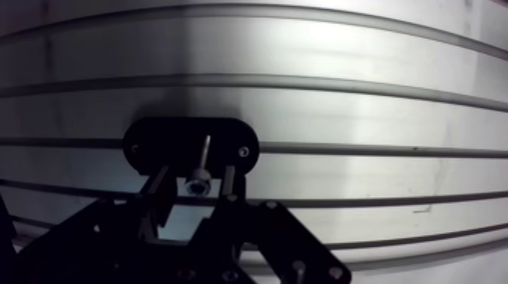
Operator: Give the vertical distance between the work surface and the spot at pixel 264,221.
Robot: Its height is 10 cm.
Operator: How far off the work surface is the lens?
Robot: The camera is at 20 cm.
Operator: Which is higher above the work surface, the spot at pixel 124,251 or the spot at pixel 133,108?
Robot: The spot at pixel 124,251 is higher.
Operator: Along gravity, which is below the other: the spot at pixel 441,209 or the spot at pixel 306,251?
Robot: It's the spot at pixel 441,209.
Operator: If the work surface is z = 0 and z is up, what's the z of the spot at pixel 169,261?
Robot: It's 13 cm up.
